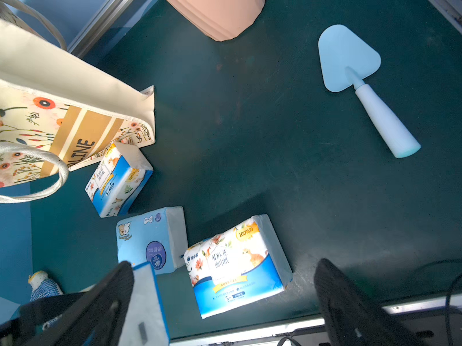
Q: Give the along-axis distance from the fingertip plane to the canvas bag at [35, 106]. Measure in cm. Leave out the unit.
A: 24.8
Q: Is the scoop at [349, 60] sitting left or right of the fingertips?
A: right
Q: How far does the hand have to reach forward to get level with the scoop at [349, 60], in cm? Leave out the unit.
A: 25.7
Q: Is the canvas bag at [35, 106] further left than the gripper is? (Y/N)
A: Y
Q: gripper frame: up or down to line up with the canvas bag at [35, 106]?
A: up
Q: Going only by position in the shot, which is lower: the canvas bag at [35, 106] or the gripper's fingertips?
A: the gripper's fingertips
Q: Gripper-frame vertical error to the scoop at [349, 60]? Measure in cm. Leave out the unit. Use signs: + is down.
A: -8.7
